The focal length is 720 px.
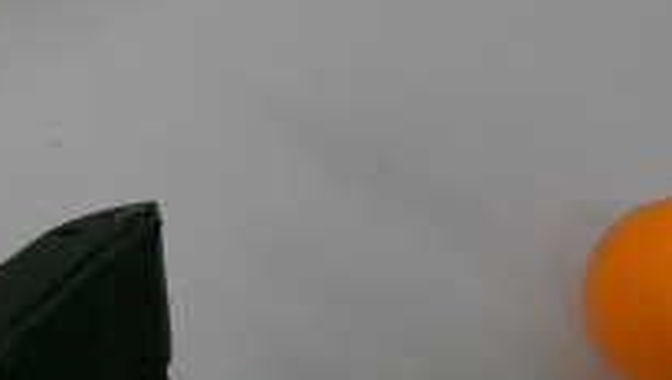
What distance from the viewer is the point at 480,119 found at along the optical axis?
19.6cm

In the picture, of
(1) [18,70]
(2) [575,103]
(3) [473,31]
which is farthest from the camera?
(1) [18,70]

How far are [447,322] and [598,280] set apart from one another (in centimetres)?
3.8

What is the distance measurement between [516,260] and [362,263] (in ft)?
0.12

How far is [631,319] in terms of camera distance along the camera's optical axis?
0.426 ft

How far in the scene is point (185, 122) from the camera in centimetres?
21.4

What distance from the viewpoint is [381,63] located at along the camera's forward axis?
8.46 inches

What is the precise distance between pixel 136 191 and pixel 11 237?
3.2 centimetres

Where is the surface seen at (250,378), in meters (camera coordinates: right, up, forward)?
(-0.018, -0.042, 0.163)

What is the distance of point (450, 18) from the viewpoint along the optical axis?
0.730 feet

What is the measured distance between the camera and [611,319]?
13.4 centimetres

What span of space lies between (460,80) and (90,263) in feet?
0.51

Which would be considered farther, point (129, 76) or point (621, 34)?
point (129, 76)

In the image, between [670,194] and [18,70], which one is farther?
[18,70]

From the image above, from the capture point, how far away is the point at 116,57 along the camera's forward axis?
235 mm

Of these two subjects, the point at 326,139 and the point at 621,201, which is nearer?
the point at 621,201

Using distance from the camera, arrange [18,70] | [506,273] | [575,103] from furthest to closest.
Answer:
[18,70], [575,103], [506,273]

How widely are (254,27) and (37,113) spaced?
6.9 cm

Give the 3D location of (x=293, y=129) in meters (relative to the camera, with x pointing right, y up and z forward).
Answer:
(-0.011, 0.017, 0.205)

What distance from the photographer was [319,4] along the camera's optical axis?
0.774 ft

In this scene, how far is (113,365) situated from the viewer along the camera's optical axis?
69 mm

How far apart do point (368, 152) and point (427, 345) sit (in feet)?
0.19

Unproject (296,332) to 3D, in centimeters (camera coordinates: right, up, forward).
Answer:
(-0.8, -3.3, 16.7)
